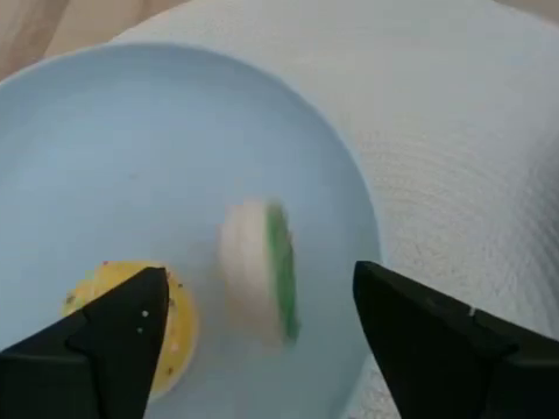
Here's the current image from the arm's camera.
Operator: Should a planner that only sees the left half of the picture be able to grasp the light blue plate @ (91,168)?
A) no B) yes
Robot: B)
Operator: In the picture, is moving to the tiny yellow donut @ (112,272) from the centre a move away from or towards the right edge?
A) towards B) away from
Robot: B)
